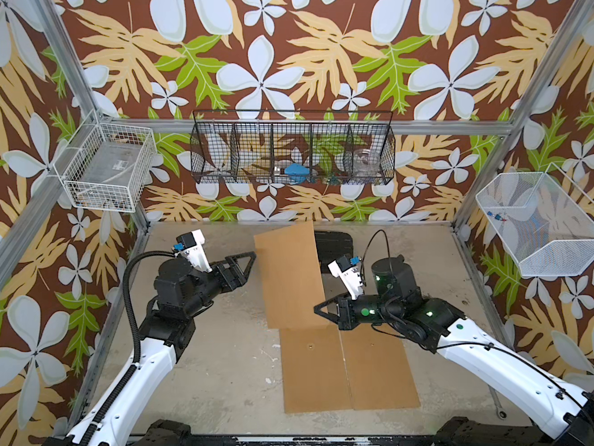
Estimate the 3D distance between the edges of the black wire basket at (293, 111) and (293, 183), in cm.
21.1
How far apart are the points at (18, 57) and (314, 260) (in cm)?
74.8
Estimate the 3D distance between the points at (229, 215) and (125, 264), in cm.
40.6
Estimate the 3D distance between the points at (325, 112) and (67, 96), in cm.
67.7
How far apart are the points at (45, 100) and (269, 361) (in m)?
0.83
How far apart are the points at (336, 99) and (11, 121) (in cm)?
75.2
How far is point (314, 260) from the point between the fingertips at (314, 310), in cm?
11.2
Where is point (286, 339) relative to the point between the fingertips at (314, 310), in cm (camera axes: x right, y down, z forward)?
-6.2, 11.8, 21.4
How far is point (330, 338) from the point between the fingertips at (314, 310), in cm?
25.5
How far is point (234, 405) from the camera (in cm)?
83.6
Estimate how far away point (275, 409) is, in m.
0.83
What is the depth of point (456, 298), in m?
1.03
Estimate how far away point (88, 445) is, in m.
0.40
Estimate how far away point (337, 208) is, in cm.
123.0
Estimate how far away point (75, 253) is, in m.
0.87
